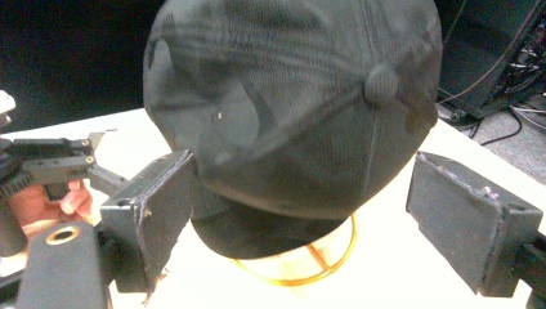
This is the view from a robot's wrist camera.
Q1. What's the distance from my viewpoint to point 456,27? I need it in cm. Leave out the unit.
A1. 125.3

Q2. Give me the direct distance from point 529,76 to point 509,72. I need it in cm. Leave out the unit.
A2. 21.0

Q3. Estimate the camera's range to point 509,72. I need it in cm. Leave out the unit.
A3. 133.4

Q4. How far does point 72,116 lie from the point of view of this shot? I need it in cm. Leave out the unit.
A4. 106.3

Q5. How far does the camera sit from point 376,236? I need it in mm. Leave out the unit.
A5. 305

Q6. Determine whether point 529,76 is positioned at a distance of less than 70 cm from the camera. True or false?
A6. False

